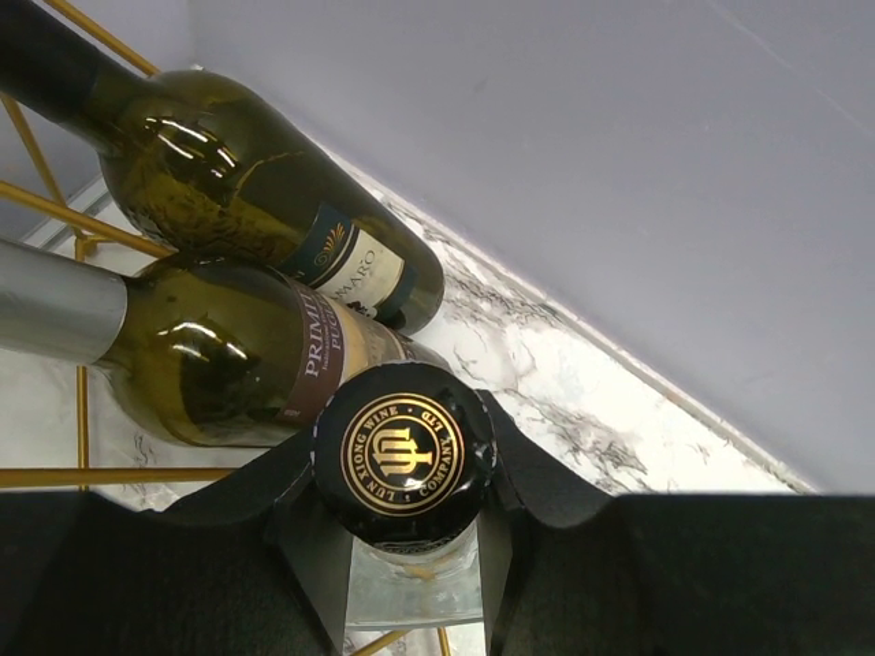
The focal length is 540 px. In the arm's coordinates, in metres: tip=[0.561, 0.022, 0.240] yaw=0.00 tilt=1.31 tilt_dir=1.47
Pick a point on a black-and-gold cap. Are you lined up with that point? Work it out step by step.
Black-and-gold cap: at (402, 436)
Going straight down, the gripper lands at: (304, 495)
Offset right in the picture ≈ -0.020 m (as if seen from straight overhead; perspective puts the point's pixel right of the landing spot)
Offset up in the picture ≈ -0.022 m (as if seen from straight overhead; perspective puts the point's pixel above the landing spot)
Picture right, in the arm's axes = (cos(yaw), sin(yaw)) = (cos(0.00), sin(0.00)) = (1.000, 0.000)
Picture up, in the arm's axes = (-sin(yaw), cos(yaw)) = (0.000, 1.000)
Move = offset right × picture right + offset up × picture up = -0.020 × (1.000, 0.000) + (-0.022) × (0.000, 1.000) = (-0.020, -0.022) m
Goal = tip + move = (0.561, 0.022) + (-0.020, -0.022) = (0.541, 0.000) m
Length of the move = √((-0.020)² + (-0.022)²) = 0.030 m
Lined up (within 0.02 m)? 0.030 ≥ 0.02, so no
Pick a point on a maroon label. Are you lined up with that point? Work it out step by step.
Maroon label: at (320, 372)
Going straight down, the gripper lands at: (304, 495)
Offset right in the picture ≈ -0.019 m (as if seen from straight overhead; perspective puts the point's pixel right of the landing spot)
Offset up in the picture ≈ 0.026 m
Picture right, in the arm's axes = (cos(yaw), sin(yaw)) = (cos(0.00), sin(0.00)) = (1.000, 0.000)
Picture up, in the arm's axes = (-sin(yaw), cos(yaw)) = (0.000, 1.000)
Move = offset right × picture right + offset up × picture up = -0.019 × (1.000, 0.000) + 0.026 × (0.000, 1.000) = (-0.019, 0.026) m
Goal = tip + move = (0.561, 0.022) + (-0.019, 0.026) = (0.542, 0.048) m
Length of the move = √((-0.019)² + 0.026²) = 0.032 m
Lined up (within 0.02 m)? 0.032 ≥ 0.02, so no
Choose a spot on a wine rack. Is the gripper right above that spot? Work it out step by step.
Wine rack: at (84, 472)
Going straight down, the gripper lands at: (304, 495)
Offset right in the picture ≈ -0.087 m
Offset up in the picture ≈ -0.016 m (as if seen from straight overhead; perspective puts the point's pixel above the landing spot)
Picture right, in the arm's axes = (cos(yaw), sin(yaw)) = (cos(0.00), sin(0.00)) = (1.000, 0.000)
Picture up, in the arm's axes = (-sin(yaw), cos(yaw)) = (0.000, 1.000)
Move = offset right × picture right + offset up × picture up = -0.087 × (1.000, 0.000) + (-0.016) × (0.000, 1.000) = (-0.087, -0.016) m
Goal = tip + move = (0.561, 0.022) + (-0.087, -0.016) = (0.474, 0.006) m
Length of the move = √((-0.087)² + (-0.016)²) = 0.088 m
Lined up (within 0.02 m)? 0.088 ≥ 0.02, so no
